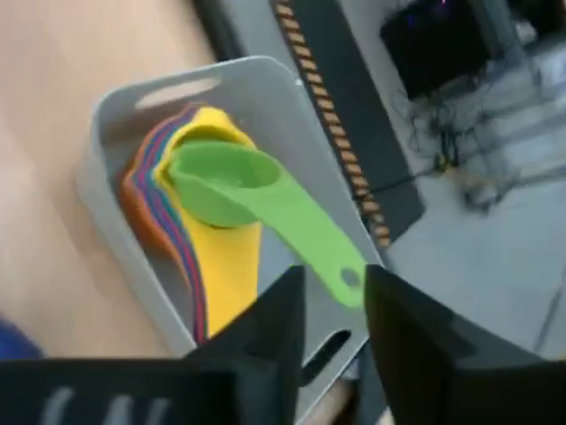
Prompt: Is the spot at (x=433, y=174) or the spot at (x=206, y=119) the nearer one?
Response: the spot at (x=206, y=119)

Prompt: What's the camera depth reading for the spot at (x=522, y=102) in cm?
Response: 270 cm

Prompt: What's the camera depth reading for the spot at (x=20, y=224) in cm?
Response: 21 cm

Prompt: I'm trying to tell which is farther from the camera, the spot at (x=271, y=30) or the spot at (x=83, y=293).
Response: the spot at (x=271, y=30)

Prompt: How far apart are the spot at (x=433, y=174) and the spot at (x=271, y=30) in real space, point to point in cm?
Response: 131 cm

